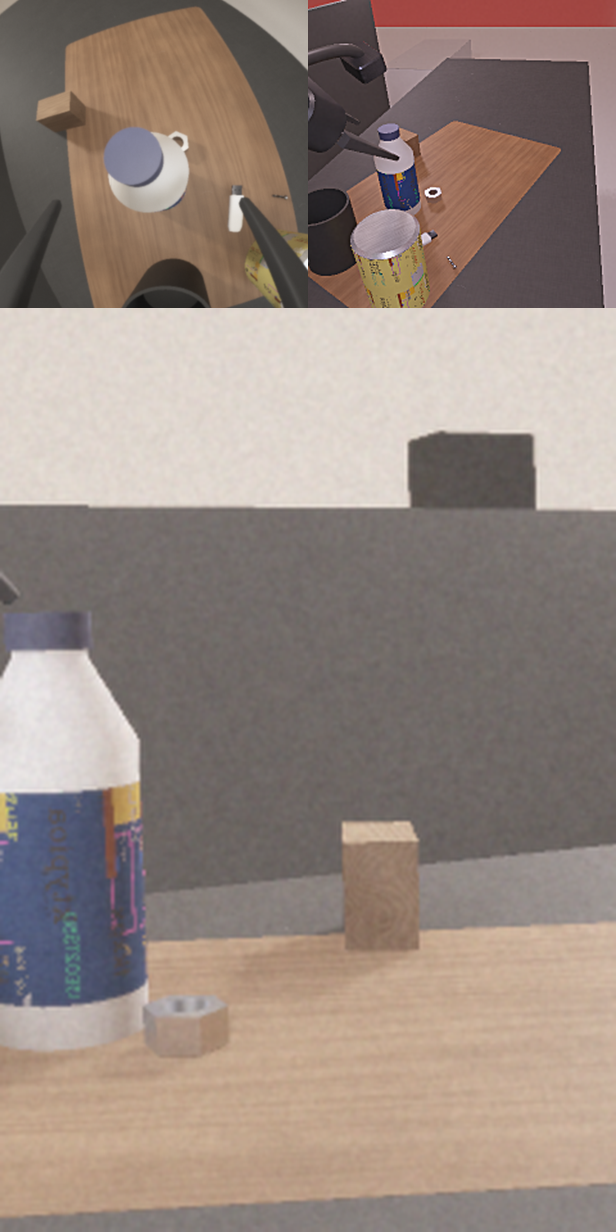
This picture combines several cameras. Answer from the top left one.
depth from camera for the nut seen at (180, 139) 0.245 metres, roughly.
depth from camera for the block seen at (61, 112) 0.236 metres, roughly.
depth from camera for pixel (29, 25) 0.398 metres, roughly.
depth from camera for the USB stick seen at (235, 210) 0.213 metres, roughly.
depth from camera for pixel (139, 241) 0.228 metres, roughly.
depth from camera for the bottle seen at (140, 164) 0.099 metres, roughly.
